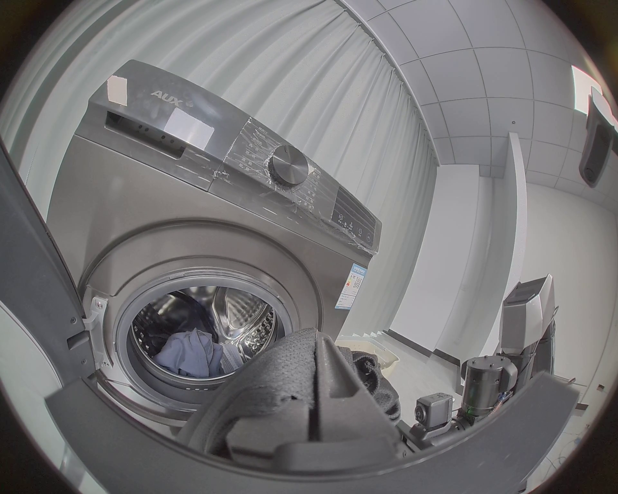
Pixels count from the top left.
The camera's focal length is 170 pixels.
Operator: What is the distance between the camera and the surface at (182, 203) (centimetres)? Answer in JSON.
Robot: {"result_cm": 17}
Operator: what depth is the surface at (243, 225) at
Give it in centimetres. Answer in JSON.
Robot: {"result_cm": 22}
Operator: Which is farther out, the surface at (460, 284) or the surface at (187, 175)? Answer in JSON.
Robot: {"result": "surface at (460, 284)"}
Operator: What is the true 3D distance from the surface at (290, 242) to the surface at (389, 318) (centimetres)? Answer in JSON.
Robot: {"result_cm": 238}
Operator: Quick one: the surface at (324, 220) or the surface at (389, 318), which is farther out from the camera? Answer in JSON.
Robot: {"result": "surface at (389, 318)"}
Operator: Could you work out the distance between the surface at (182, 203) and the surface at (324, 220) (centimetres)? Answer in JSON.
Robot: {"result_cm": 21}
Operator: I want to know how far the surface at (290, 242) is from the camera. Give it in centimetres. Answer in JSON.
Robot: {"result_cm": 26}
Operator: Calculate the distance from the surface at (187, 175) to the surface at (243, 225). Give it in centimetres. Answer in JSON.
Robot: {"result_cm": 10}
